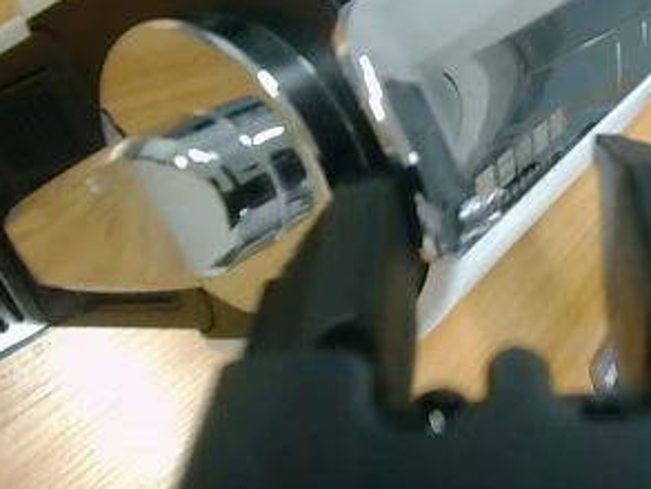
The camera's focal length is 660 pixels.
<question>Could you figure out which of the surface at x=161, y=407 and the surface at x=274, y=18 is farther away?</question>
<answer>The surface at x=161, y=407, I'd say.</answer>
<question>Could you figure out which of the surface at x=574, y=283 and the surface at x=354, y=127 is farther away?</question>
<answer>The surface at x=574, y=283, I'd say.</answer>
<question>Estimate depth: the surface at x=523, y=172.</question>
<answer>Close to 0.133 metres.</answer>
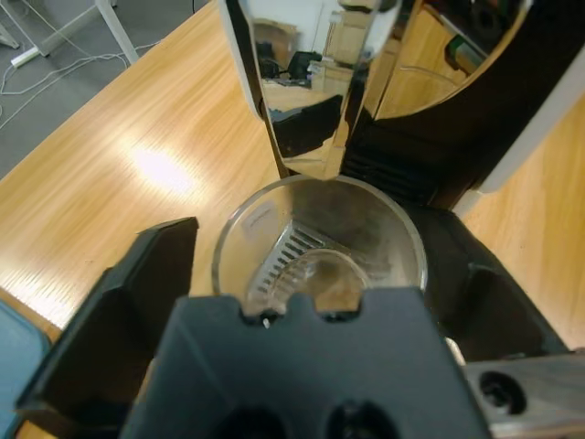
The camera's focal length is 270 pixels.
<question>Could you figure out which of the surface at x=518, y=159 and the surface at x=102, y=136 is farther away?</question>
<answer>The surface at x=102, y=136, I'd say.</answer>
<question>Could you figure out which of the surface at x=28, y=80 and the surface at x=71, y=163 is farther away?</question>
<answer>The surface at x=28, y=80, I'd say.</answer>
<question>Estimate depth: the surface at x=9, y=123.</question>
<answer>Close to 1.623 metres.</answer>
